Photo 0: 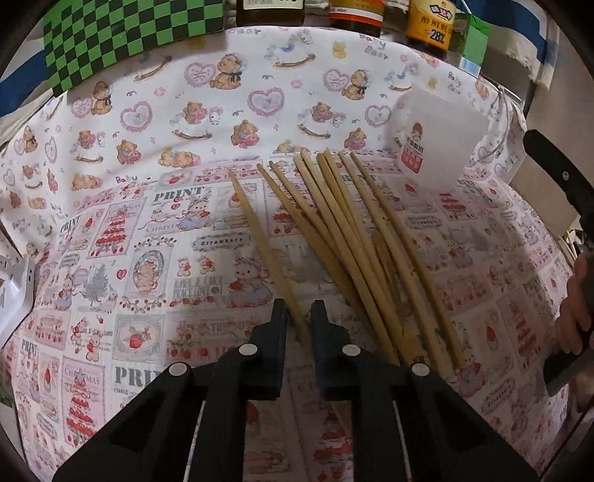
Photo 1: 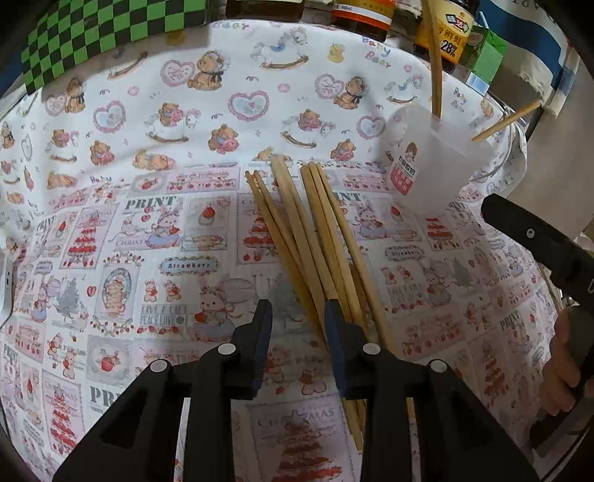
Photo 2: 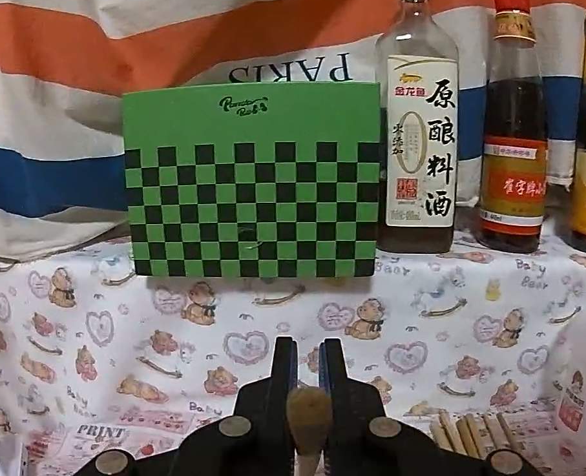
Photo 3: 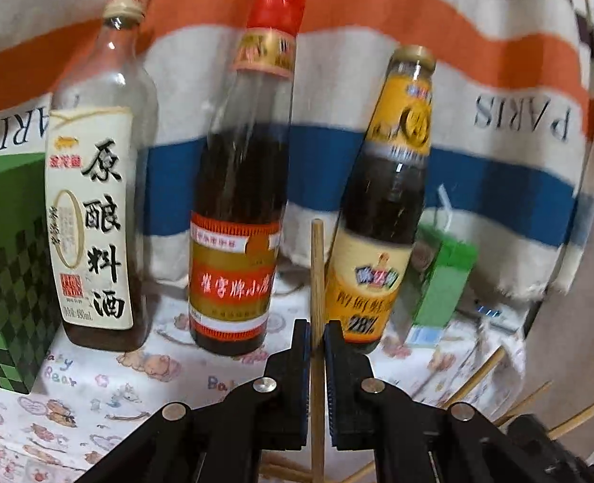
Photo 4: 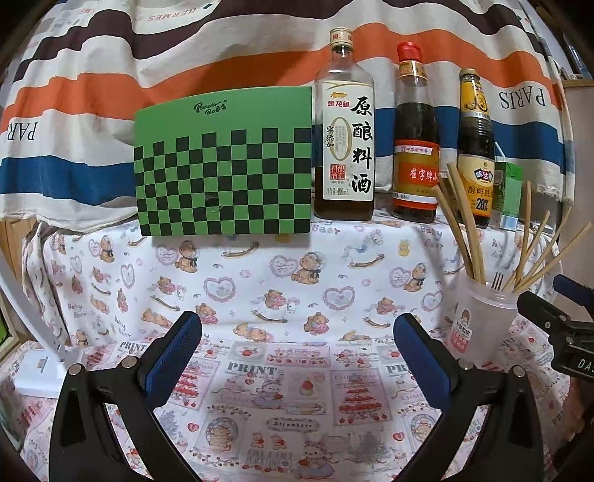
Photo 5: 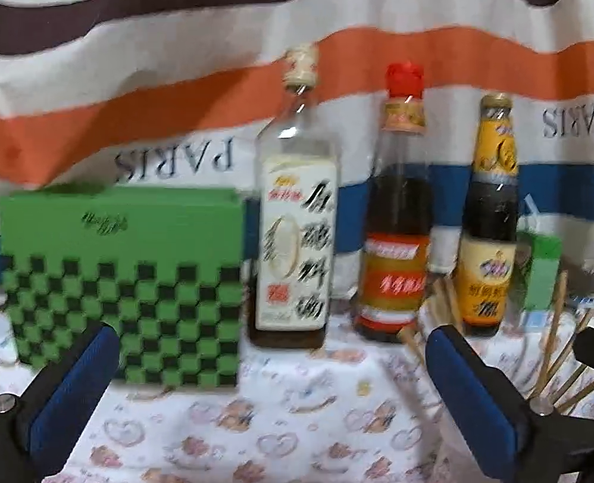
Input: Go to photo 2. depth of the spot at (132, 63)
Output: 12.1 in
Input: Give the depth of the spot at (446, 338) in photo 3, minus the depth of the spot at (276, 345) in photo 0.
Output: 7.3 in
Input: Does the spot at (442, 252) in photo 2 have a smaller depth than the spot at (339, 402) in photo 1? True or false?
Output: False
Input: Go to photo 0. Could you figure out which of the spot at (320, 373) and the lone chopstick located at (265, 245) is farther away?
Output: The lone chopstick located at (265, 245)
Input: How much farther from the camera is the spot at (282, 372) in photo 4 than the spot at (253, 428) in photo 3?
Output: 6.1 in
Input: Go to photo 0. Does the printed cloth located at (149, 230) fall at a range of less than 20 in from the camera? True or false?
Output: True
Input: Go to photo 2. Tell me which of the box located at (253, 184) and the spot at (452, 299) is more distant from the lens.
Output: The spot at (452, 299)
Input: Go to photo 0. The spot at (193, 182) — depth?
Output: 8.1 in
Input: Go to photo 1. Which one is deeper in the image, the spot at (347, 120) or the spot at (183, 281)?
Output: The spot at (347, 120)
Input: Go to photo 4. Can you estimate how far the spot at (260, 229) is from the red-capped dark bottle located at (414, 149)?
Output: 8.0 in
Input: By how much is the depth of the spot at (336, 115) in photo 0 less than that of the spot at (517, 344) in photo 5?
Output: 4.4 in
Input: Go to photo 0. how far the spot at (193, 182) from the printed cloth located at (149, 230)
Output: 2.7 in
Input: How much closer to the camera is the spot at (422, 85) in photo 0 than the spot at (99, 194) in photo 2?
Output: 5.7 in
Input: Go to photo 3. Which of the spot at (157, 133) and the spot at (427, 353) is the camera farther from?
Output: The spot at (427, 353)
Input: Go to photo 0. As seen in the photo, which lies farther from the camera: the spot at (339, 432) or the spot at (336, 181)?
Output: The spot at (336, 181)
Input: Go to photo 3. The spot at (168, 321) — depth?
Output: 8.7 in
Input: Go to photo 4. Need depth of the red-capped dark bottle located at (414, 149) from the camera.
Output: 8.9 in
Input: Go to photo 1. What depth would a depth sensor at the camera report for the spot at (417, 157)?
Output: 6.9 in
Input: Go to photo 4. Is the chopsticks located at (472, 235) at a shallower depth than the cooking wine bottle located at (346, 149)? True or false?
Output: True
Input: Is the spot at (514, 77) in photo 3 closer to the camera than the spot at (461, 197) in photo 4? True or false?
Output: False
